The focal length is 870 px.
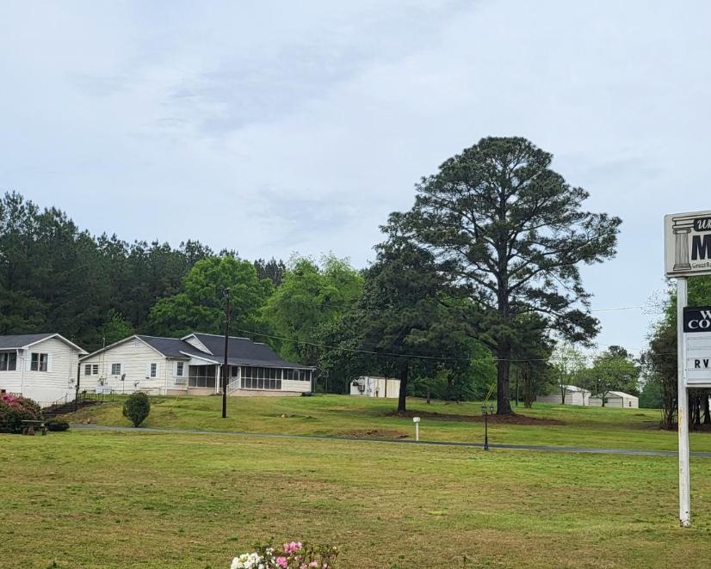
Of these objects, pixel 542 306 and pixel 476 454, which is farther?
pixel 542 306

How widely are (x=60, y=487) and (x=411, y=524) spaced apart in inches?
286

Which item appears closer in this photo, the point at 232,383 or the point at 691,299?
the point at 691,299

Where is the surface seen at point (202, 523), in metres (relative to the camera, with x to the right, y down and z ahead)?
(-2.27, 3.56, 13.10)

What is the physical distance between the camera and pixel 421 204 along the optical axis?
57233mm

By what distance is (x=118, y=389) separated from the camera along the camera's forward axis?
68.7m

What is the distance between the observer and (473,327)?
53.4 meters

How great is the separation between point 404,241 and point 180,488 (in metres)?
41.7

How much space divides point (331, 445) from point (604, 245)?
28.9 metres

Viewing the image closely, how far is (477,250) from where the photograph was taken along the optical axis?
5466 centimetres

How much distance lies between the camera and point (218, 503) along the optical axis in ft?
50.0

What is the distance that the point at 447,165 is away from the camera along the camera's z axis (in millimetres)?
56726

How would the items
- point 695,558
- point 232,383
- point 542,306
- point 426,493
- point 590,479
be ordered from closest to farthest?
point 695,558 → point 426,493 → point 590,479 → point 542,306 → point 232,383

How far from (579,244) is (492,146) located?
8432 mm

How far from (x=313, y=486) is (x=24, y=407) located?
23065 mm

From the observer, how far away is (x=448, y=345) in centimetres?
5213

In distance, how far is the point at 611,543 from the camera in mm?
11793

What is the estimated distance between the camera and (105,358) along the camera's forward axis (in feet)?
232

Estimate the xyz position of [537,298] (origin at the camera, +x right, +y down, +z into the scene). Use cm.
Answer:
(1155, 90, 5475)

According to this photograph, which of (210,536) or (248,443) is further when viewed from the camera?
(248,443)

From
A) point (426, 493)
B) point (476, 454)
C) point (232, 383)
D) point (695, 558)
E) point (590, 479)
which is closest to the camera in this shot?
point (695, 558)

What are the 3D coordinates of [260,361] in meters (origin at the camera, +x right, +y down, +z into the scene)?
(-7.89, 6.42, 73.03)

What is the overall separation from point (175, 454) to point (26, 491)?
33.0 ft
